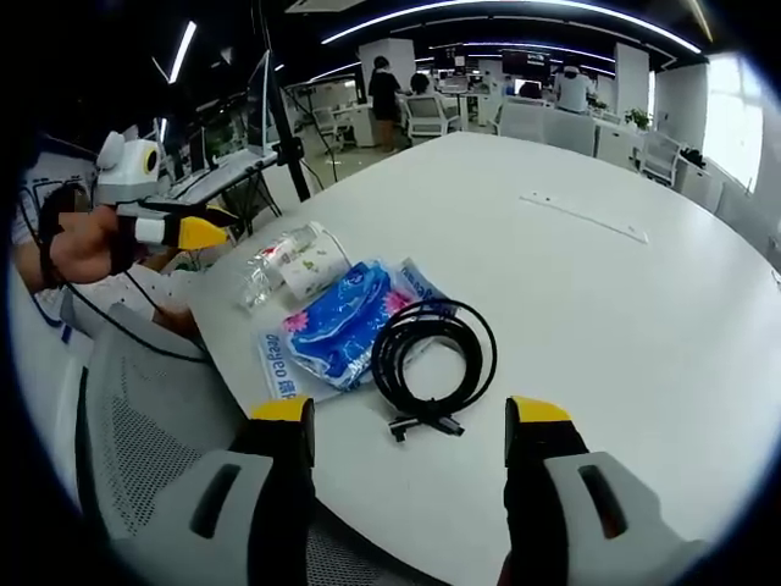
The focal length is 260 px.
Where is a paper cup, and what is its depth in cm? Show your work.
Position in the image: (321, 265)
Edge pixels: (304, 252), (328, 286)
Apparent size = √((328 - 304)² + (286 - 252)²) = 42 px
Real size ≈ 5.2 cm
Distance from the camera = focal length × real size / apparent size = 260 × 5.2 / 42 = 32.2 cm
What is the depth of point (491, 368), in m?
0.211
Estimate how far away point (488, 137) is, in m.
0.910
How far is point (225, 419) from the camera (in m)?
0.211
